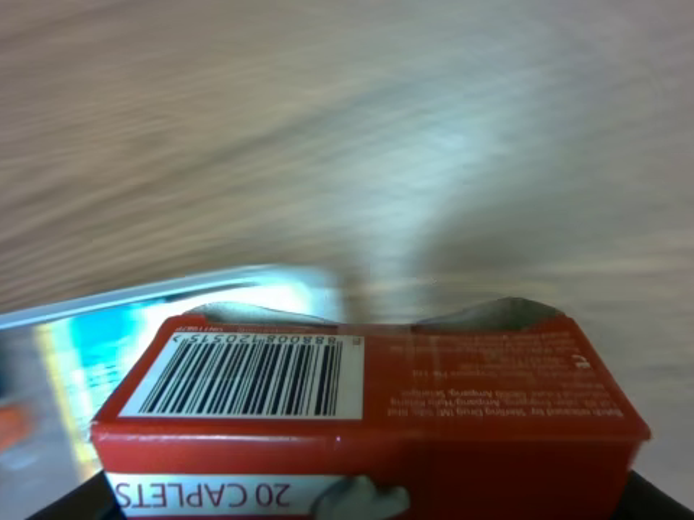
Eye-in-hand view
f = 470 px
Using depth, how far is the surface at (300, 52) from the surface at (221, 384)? 26.6 centimetres
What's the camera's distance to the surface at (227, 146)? 30.5 centimetres
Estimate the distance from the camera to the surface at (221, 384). 6.5 centimetres
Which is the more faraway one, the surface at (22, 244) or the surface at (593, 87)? The surface at (22, 244)
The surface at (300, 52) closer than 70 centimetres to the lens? Yep
